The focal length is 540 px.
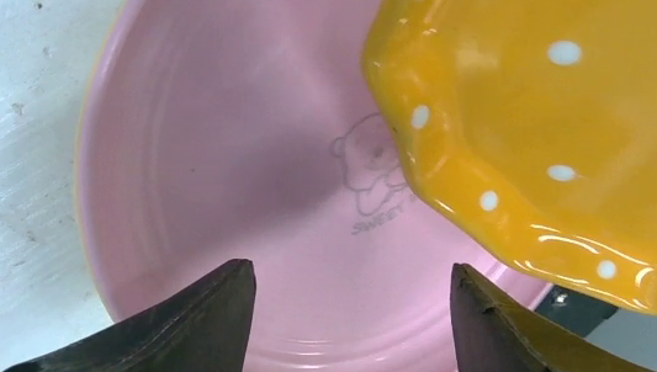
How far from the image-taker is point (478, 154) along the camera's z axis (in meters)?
0.157

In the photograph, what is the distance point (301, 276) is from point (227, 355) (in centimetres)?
8.4

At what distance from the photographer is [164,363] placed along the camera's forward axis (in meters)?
0.087

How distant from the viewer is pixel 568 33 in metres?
0.118

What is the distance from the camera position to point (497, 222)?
16.9 centimetres

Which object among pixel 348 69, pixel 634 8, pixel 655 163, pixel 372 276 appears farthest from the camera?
pixel 372 276

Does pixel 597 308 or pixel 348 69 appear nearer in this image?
pixel 348 69

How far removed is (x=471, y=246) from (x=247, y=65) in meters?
0.123

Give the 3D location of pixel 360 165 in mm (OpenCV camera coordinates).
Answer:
(12, -7, 201)

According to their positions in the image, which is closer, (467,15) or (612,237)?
(467,15)

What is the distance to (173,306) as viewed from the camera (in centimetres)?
10.7

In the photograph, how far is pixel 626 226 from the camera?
160 mm

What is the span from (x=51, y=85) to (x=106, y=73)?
0.097 feet

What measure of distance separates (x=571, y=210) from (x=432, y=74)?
67 millimetres

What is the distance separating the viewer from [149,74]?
0.509 ft

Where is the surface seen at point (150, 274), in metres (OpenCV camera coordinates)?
(-0.055, 0.028, 0.170)

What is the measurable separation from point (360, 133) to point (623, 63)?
0.316 ft

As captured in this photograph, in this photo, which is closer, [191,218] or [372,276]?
[191,218]

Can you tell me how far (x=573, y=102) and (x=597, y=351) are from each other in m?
0.073

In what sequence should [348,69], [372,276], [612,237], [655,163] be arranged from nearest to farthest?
[655,163], [612,237], [348,69], [372,276]

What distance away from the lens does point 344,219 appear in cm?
20.5

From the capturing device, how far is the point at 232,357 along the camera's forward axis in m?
0.126

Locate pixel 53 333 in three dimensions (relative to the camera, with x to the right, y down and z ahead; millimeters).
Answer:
(-91, 49, 181)
